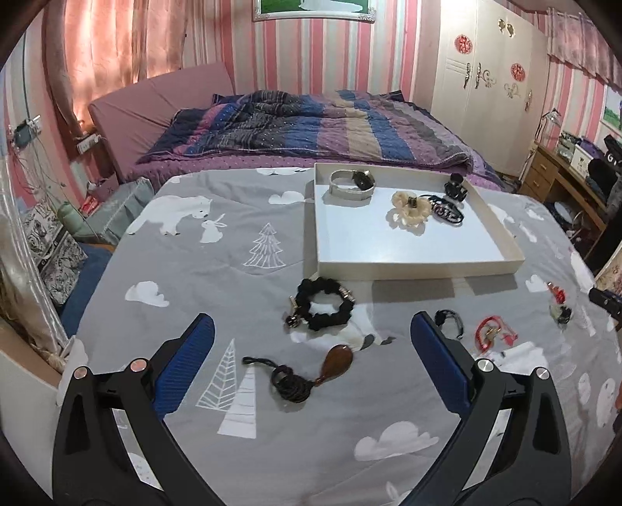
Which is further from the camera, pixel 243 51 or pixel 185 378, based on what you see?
pixel 243 51

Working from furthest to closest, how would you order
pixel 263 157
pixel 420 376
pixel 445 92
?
pixel 445 92
pixel 263 157
pixel 420 376

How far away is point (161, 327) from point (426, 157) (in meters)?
1.249

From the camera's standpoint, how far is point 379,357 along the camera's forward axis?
21.6 cm

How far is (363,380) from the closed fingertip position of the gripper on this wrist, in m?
0.125

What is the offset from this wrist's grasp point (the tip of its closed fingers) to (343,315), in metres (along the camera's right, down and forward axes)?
(0.034, 0.034, 0.109)

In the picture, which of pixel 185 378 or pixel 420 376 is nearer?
pixel 185 378

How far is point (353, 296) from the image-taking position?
26.7 centimetres

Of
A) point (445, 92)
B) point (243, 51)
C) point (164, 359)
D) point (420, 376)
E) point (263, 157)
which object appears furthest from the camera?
point (243, 51)

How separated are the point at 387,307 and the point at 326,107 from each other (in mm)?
1664

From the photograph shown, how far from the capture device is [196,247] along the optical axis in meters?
0.315

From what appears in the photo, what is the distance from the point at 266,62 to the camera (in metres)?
2.152

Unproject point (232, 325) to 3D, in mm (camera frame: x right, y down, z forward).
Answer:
(-83, 82, 238)

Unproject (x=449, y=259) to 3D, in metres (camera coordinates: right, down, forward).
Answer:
(0.203, 0.016, 0.309)

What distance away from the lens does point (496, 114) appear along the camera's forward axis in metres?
1.729

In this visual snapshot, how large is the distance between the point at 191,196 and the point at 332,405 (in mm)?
408

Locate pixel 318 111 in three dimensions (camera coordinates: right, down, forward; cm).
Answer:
(5.2, -95.3, 148.4)

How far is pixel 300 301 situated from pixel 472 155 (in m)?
1.404

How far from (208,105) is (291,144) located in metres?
1.463

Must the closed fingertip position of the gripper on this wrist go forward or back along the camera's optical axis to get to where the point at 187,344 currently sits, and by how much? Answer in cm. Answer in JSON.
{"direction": "back", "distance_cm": 4.9}

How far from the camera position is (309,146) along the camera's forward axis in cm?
110.3

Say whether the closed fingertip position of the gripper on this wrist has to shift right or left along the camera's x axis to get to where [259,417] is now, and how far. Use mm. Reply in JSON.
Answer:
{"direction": "left", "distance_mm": 46}

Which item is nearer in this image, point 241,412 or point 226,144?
point 241,412

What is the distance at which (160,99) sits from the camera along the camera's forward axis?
125.2 centimetres

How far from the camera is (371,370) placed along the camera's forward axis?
0.679 feet

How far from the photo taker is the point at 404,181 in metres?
0.428

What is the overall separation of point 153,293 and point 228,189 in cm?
23.2
